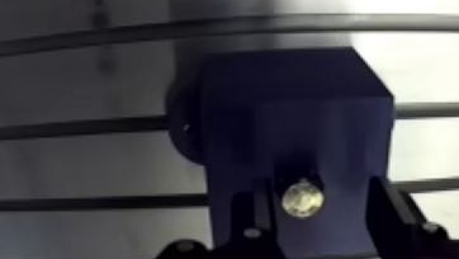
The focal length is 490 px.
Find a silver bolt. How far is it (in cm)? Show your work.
Pixel: (302, 202)
Endpoints: (288, 214), (316, 186)
Apparent size = sqrt((316 - 288)**2 + (214 - 186)**2) = 40 px
Real size ~ 1.6 cm
Depth = focal length * real size / apparent size = 490 * 1.6 / 40 = 19.6 cm
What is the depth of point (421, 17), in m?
0.239
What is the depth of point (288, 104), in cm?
17.7
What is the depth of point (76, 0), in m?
0.227
